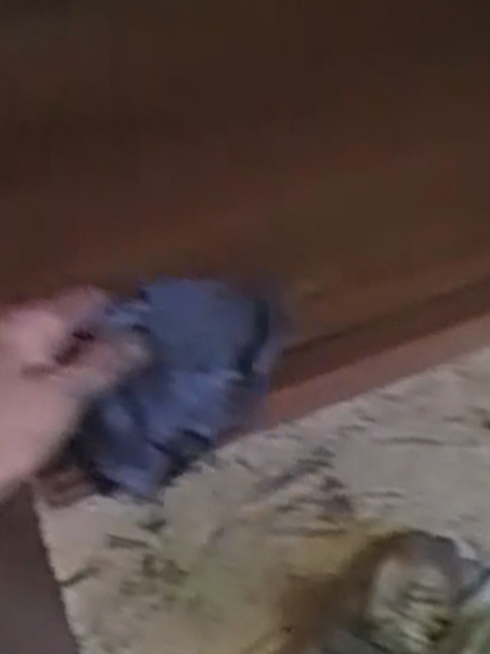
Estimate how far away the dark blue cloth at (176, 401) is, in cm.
59.3
